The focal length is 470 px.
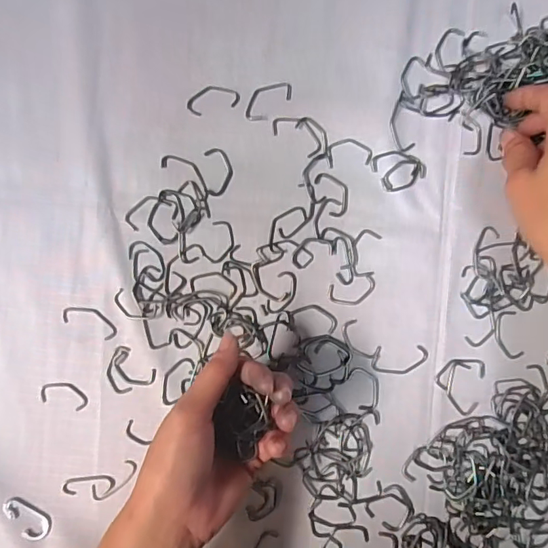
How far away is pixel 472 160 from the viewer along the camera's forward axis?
1.154ft

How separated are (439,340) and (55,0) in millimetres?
376

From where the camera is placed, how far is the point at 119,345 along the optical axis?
1.153 ft

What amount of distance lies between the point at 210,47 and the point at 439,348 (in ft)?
0.915

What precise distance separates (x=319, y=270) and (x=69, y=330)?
0.191 m

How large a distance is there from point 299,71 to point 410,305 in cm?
19.1

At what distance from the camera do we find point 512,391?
13.82 inches

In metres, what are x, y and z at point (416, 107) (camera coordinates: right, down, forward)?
(0.105, -0.122, 0.348)

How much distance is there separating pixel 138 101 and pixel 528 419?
37.0 centimetres

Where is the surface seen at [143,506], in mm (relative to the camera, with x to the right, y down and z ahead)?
(-72, 127, 259)

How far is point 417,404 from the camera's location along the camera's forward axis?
352 millimetres

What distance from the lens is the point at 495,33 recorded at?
34.8 cm

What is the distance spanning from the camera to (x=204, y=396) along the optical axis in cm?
27.5

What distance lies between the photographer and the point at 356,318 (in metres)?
0.352

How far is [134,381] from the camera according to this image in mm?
351

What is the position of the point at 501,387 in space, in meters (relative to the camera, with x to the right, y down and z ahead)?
(0.169, 0.084, 0.351)

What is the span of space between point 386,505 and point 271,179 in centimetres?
25.6

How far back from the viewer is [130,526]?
0.256m
